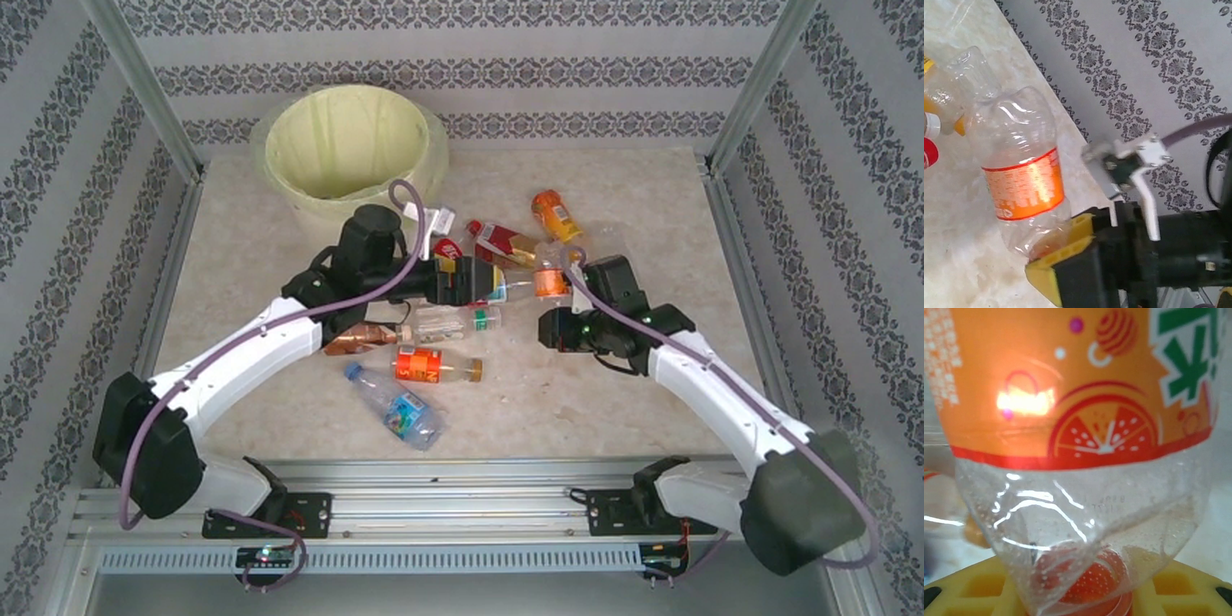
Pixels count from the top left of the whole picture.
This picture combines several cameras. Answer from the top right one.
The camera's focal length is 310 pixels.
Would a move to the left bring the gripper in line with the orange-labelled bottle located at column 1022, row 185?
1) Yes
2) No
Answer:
1) Yes
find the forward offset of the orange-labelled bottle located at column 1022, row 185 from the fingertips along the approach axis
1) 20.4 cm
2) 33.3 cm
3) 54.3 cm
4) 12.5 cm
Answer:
4) 12.5 cm
